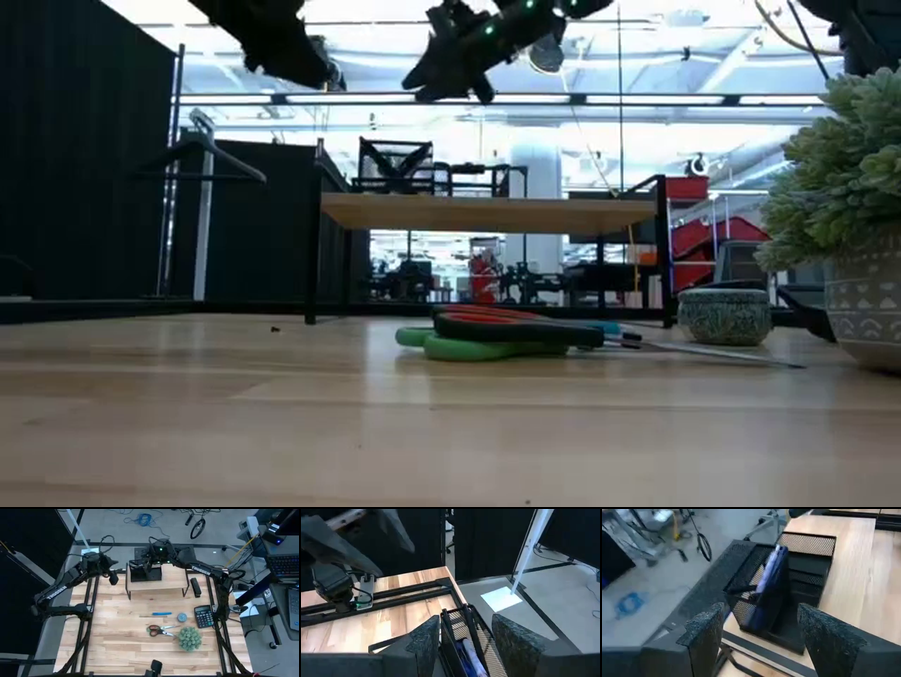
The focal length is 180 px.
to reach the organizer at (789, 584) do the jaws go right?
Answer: Yes
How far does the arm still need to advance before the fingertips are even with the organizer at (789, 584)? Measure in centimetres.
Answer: 17.9
